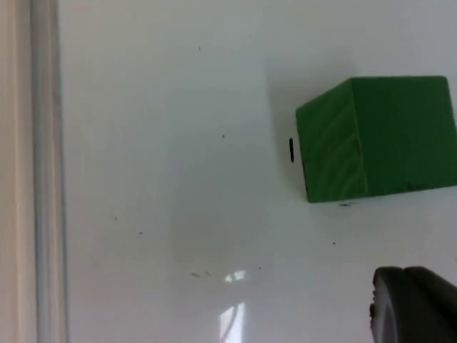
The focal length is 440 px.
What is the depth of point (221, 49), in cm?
21.4
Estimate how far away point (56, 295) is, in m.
0.174
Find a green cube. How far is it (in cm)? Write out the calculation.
Pixel: (378, 136)
Endpoints: (369, 77), (385, 194)
Span in pixels = sqrt((385 - 369)^2 + (194 - 77)^2) = 118 px
Actual span ≈ 4.6 cm
Distance = focal length * actual span / span in pixels = 440 * 4.6 / 118 = 17.2 cm
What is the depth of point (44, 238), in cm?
17.6
